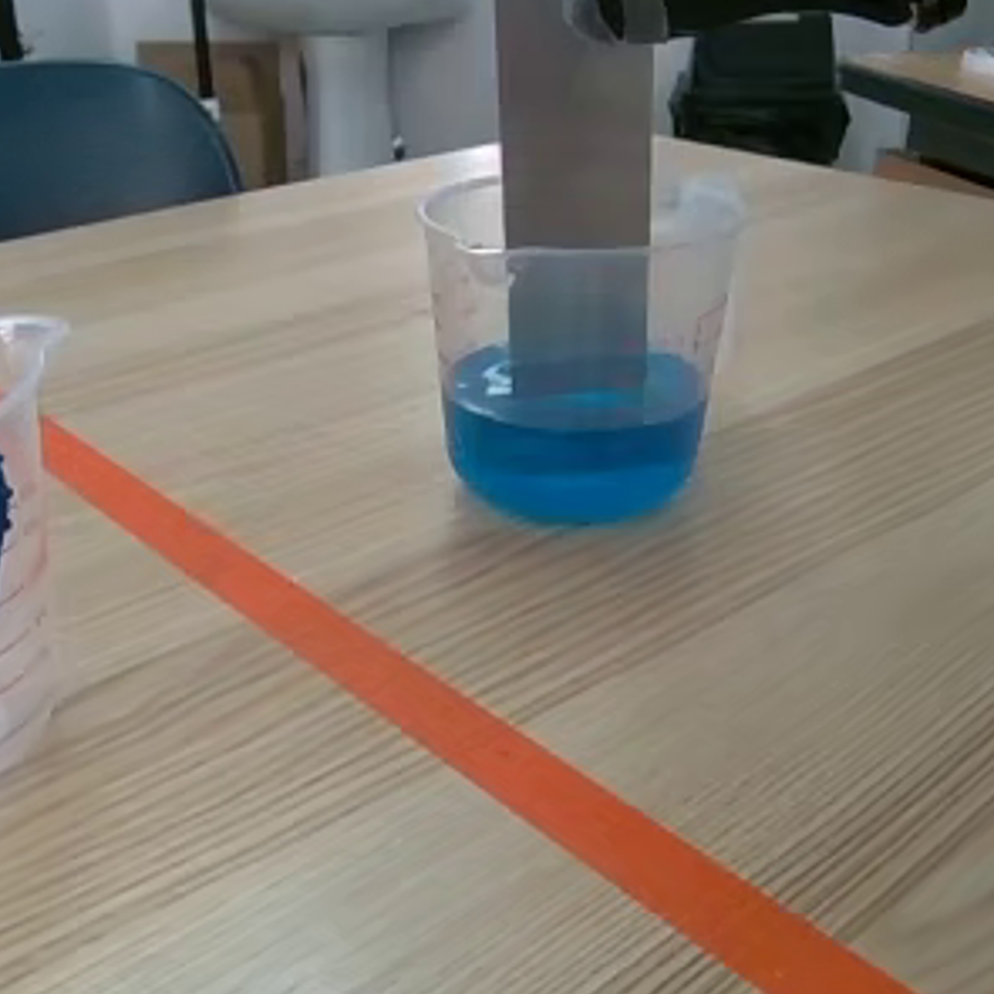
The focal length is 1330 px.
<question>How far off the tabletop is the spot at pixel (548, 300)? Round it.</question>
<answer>7 centimetres</answer>
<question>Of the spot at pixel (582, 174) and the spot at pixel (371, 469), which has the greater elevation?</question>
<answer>the spot at pixel (582, 174)</answer>
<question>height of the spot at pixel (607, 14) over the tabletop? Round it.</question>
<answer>14 centimetres</answer>
